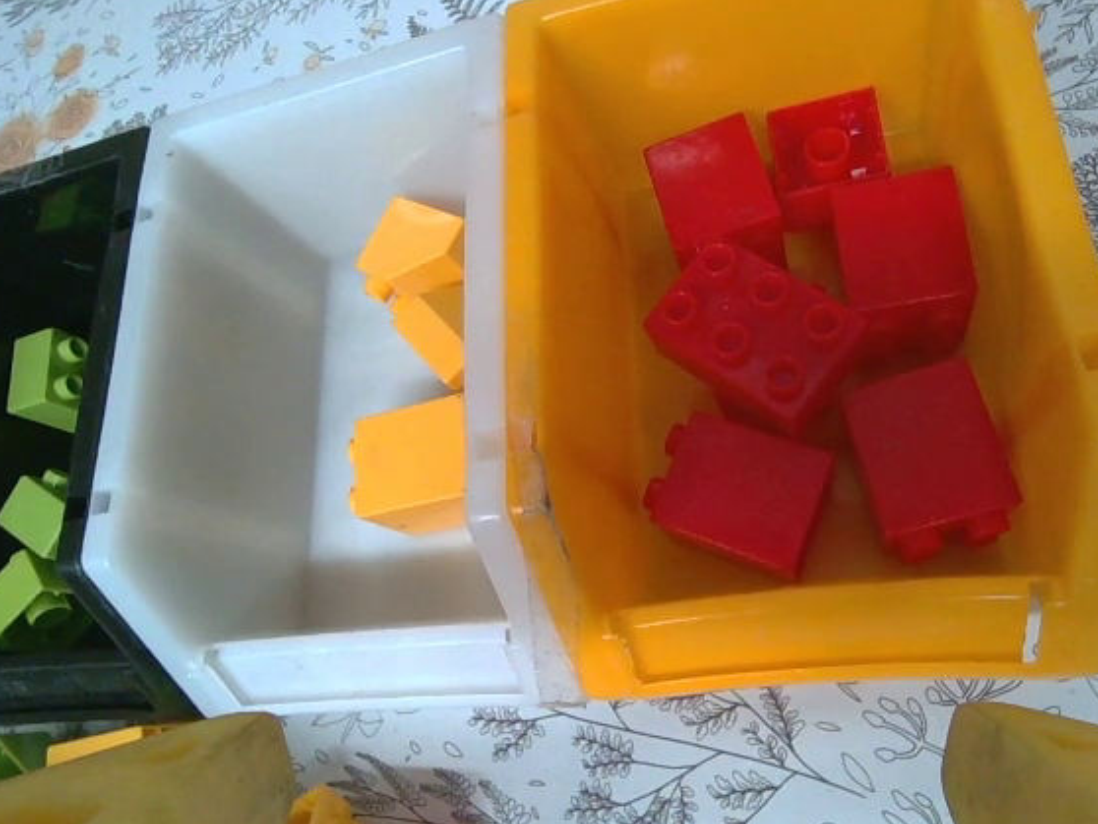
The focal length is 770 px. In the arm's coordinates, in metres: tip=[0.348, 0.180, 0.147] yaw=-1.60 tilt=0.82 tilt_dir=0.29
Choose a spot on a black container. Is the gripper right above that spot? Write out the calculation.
Black container: pixel (54, 221)
Going straight down, the gripper lands at: (766, 725)
Gap right in the image ≈ -0.224 m
Gap up in the image ≈ 0.171 m
Image right, in the arm's axes = (cos(yaw), sin(yaw)) = (cos(-1.60), sin(-1.60)) = (-0.029, -1.000)
Image up, in the arm's axes = (-sin(yaw), cos(yaw)) = (1.000, -0.029)
Move = gap right · image right + gap up · image up = -0.224 · (-0.029, -1.000) + 0.171 · (1.000, -0.029) = (0.177, 0.219) m
Goal = tip + move = (0.348, 0.180) + (0.177, 0.219) = (0.525, 0.399) m
Distance to move = √(0.177² + 0.219²) = 0.282 m
Lined up (within 0.02 m)? 0.282 ≥ 0.02, so no
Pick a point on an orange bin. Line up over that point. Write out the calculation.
Orange bin: pixel (626, 63)
Going straight down, the gripper lands at: (766, 725)
Gap right in the image ≈ -0.015 m
Gap up in the image ≈ 0.174 m
Image right, in the arm's axes = (cos(yaw), sin(yaw)) = (cos(-1.60), sin(-1.60)) = (-0.029, -1.000)
Image up, in the arm's axes = (-sin(yaw), cos(yaw)) = (1.000, -0.029)
Move = gap right · image right + gap up · image up = -0.015 · (-0.029, -1.000) + 0.174 · (1.000, -0.029) = (0.174, 0.010) m
Goal = tip + move = (0.348, 0.180) + (0.174, 0.010) = (0.522, 0.190) m
Distance to move = √(0.174² + 0.010²) = 0.174 m
Lined up to begin with (within 0.02 m)? 0.174 ≥ 0.02, so no
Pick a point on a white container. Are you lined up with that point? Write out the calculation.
White container: pixel (280, 604)
Going straight down, the gripper lands at: (766, 725)
Gap right in the image ≈ -0.152 m
Gap up in the image ≈ 0.040 m
Image right, in the arm's axes = (cos(yaw), sin(yaw)) = (cos(-1.60), sin(-1.60)) = (-0.029, -1.000)
Image up, in the arm's axes = (-sin(yaw), cos(yaw)) = (1.000, -0.029)
Move = gap right · image right + gap up · image up = -0.152 · (-0.029, -1.000) + 0.040 · (1.000, -0.029) = (0.044, 0.151) m
Goal = tip + move = (0.348, 0.180) + (0.044, 0.151) = (0.392, 0.331) m
Distance to move = √(0.044² + 0.151²) = 0.157 m
Lined up (within 0.02 m)? 0.157 ≥ 0.02, so no
